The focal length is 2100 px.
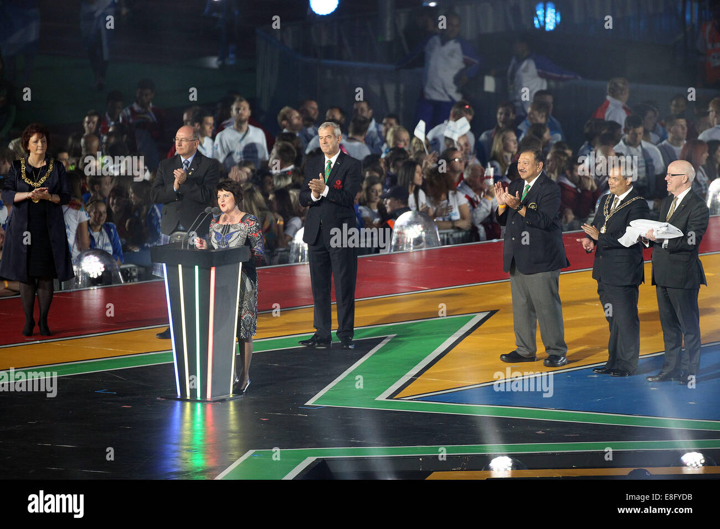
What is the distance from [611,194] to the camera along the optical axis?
51.3 ft

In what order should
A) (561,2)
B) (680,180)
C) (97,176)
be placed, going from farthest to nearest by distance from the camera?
(561,2) → (97,176) → (680,180)

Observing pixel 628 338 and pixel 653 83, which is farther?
pixel 653 83

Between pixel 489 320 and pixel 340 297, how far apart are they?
278cm

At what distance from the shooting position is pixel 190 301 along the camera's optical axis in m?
13.5

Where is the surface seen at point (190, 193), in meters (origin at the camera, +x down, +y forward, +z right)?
(-0.57, 17.06, -1.38)

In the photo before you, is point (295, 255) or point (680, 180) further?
point (295, 255)

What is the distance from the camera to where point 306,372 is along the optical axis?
1590 centimetres

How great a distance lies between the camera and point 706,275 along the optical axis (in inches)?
934

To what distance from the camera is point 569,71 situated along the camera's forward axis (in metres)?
36.8

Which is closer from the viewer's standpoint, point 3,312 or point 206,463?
point 206,463

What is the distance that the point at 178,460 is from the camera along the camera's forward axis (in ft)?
38.0

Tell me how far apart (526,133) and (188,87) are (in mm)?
5212

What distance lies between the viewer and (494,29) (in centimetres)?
3581

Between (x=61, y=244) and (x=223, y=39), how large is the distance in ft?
46.5

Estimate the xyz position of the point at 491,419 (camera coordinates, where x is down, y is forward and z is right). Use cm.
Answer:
(98, 1329, 83)

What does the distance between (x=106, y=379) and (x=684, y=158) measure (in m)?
19.8

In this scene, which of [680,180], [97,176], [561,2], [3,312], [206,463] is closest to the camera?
[206,463]

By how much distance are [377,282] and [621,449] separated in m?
11.5

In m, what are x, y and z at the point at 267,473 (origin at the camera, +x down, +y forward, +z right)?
(1.10, 11.08, -0.49)

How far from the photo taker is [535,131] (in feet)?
101

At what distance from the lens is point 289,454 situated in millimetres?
11820

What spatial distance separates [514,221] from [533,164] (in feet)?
1.70
